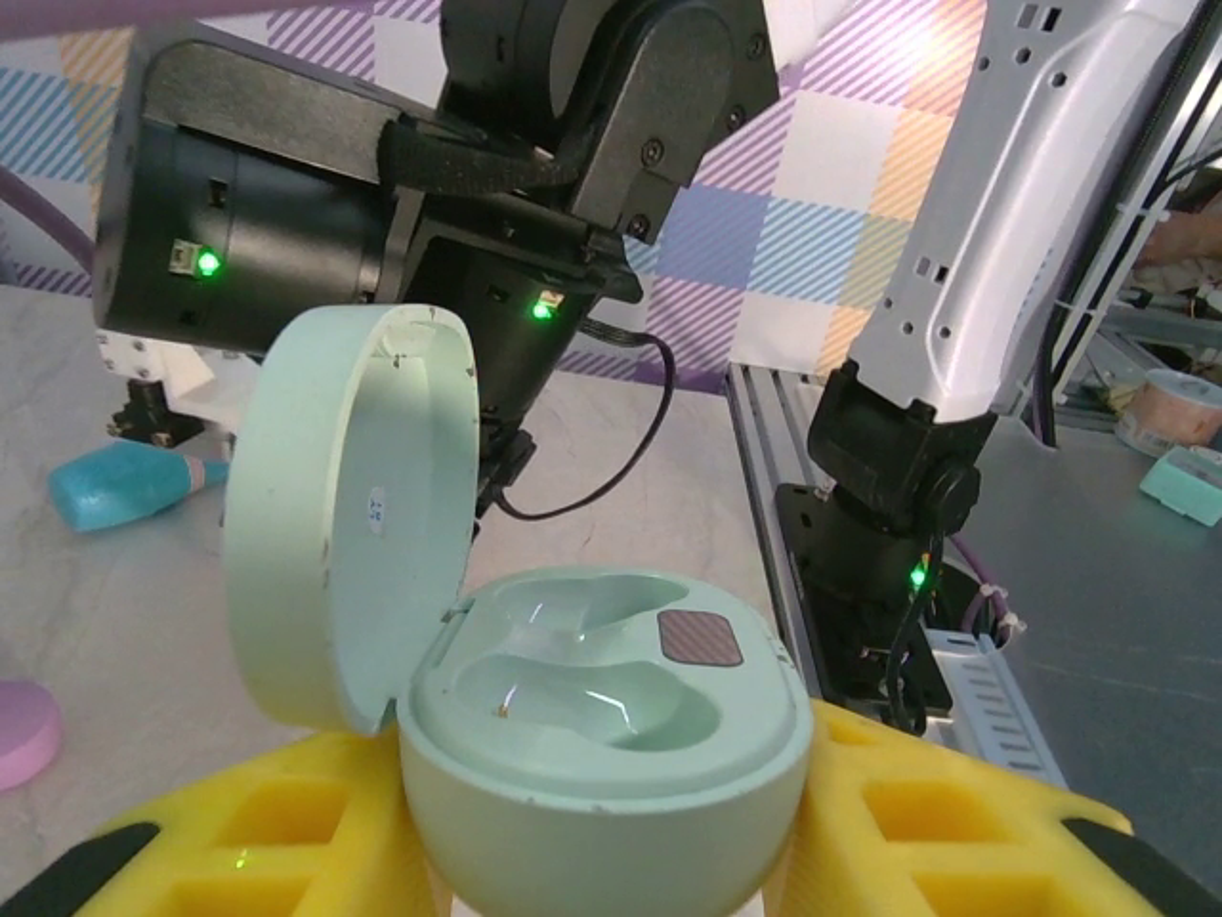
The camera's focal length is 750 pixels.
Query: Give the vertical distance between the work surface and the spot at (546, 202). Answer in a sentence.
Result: Its height is 25.7 cm.
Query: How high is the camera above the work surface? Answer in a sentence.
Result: It's 30.6 cm up.
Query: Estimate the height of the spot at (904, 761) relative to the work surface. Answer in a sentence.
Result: It's 24.9 cm up.
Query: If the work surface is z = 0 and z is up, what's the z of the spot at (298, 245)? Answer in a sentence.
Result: Its height is 24.6 cm.
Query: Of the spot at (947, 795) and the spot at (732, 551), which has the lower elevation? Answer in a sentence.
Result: It's the spot at (732, 551).
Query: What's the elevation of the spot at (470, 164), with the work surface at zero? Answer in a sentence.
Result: Its height is 26.4 cm.
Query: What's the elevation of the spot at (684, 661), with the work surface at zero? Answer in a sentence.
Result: Its height is 25.1 cm.
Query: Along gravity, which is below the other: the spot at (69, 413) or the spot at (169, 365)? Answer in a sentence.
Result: The spot at (69, 413) is lower.
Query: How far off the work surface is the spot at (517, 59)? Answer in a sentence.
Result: Its height is 28.5 cm.
